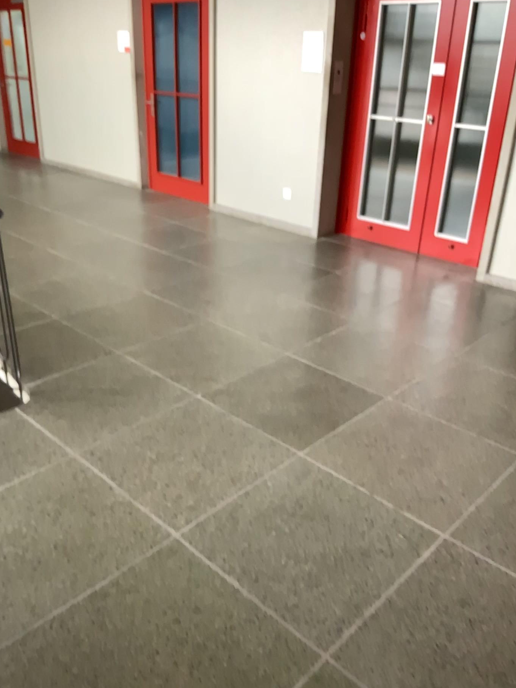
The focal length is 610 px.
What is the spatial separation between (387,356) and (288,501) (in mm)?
1398

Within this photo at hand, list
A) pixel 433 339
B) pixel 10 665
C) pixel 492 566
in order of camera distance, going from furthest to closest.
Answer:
pixel 433 339, pixel 492 566, pixel 10 665

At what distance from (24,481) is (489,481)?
1.86m

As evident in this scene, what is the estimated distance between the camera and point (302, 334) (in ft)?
12.2

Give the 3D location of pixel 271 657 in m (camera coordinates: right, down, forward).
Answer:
(0.04, 0.89, 1.75)

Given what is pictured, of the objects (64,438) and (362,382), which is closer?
(64,438)

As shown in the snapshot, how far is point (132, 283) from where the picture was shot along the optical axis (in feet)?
14.5

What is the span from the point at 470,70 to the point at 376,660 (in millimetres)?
4461

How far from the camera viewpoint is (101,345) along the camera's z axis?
348 centimetres

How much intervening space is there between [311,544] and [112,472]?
2.82 ft

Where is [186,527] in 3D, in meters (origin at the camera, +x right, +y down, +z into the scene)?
(-0.26, 0.66, 2.22)

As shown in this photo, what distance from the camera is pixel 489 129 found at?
4.52m

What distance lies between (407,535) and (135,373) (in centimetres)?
163

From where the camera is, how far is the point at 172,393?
304 centimetres

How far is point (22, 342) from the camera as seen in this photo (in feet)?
11.4

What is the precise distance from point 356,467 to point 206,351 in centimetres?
124

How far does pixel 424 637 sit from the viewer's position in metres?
1.82

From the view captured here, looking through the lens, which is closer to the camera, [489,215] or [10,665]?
[10,665]

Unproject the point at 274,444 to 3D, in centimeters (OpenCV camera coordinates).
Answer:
(7, 44, 269)

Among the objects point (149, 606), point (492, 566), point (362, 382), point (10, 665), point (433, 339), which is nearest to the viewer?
point (10, 665)

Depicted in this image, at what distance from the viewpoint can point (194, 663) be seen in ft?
5.66

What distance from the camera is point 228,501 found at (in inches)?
92.6

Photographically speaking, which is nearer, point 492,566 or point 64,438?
point 492,566
